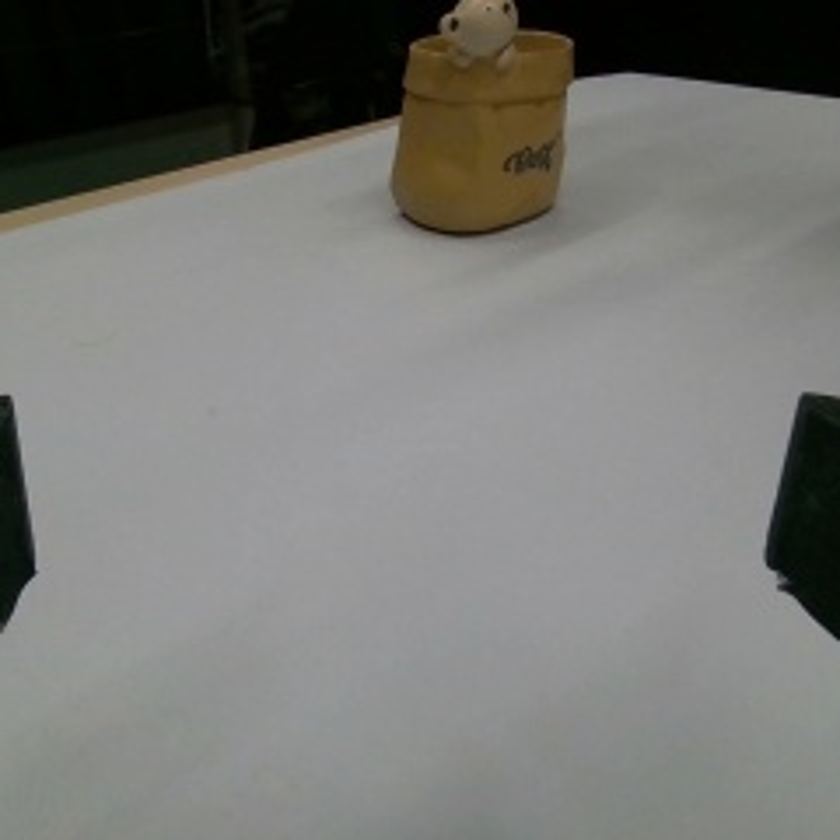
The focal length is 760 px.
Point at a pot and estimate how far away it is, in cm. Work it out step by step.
Location: (481, 131)
Edge pixels: (403, 108), (563, 126)
Size in pixels = √((563 − 403)² + (126 − 108)²) = 161 px
True size ≈ 7.5 cm
Distance from the camera = focal length × true size ÷ size in pixels = 760 × 7.5 ÷ 161 = 35.4 cm
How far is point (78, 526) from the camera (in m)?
0.203
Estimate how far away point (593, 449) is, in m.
0.222
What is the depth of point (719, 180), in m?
0.422
